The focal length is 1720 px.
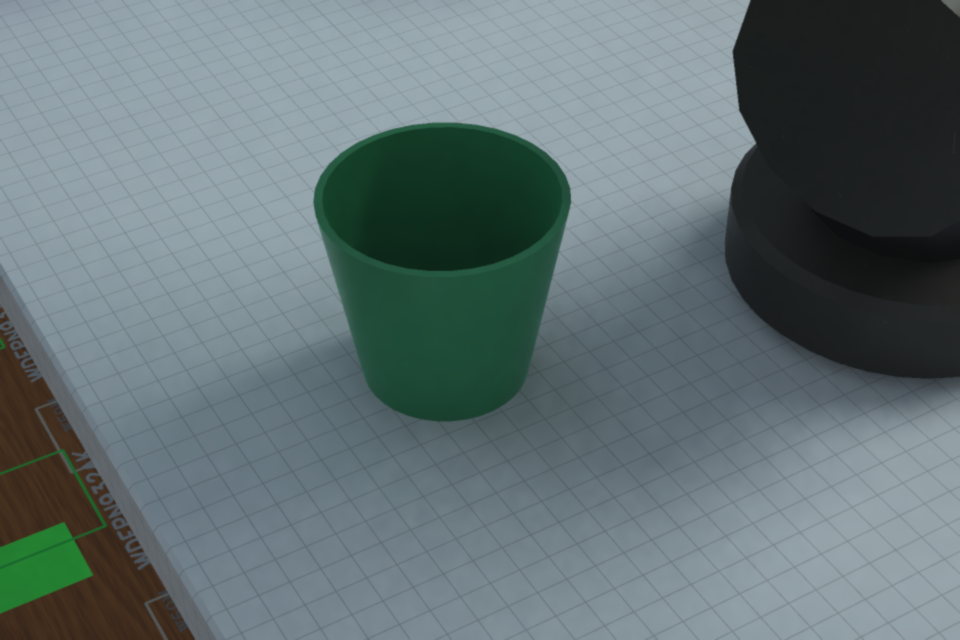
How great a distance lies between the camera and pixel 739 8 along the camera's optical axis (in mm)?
830

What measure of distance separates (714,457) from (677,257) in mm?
111

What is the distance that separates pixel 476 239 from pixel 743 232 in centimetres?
10.1

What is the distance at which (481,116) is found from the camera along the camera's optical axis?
29.95 inches

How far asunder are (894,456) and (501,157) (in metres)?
0.17

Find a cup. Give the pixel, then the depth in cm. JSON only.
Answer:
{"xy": [443, 224], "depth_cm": 63.8}

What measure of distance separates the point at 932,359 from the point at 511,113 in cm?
23.2

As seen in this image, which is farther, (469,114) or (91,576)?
(91,576)

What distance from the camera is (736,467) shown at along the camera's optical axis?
1.959 feet

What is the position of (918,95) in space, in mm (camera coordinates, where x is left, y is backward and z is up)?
(-143, -561, 73)

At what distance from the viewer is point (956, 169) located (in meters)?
0.57

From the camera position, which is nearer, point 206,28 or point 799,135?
point 799,135

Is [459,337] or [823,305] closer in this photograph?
[459,337]

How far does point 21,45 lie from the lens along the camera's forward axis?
31.74 inches

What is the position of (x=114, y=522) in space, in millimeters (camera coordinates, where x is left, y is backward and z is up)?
(353, -1663, -195)

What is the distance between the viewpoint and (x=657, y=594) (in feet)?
1.82

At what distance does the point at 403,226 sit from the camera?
0.64m

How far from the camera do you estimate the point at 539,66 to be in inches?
31.15
